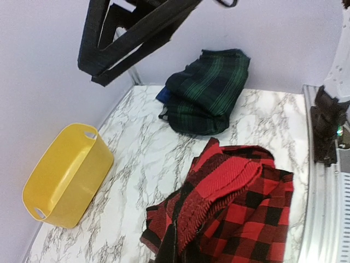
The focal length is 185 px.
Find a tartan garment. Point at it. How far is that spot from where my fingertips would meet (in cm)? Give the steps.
Where the fingertips would meet: pixel (180, 231), depth ~ 9.3 cm
Tartan garment: pixel (208, 93), depth ~ 48.3 cm
Forward = object depth - fingertip depth = 48.3 - 9.3 = 39.0 cm
Right of the fingertips ~ 7.9 cm
Down from the fingertips ~ -16.5 cm
Distance = sqrt(forward**2 + right**2 + down**2) = sqrt(39.0**2 + 7.9**2 + (-16.5)**2) = 43.1 cm
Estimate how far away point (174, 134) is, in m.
0.552
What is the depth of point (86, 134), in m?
0.625
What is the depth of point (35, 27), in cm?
38.6
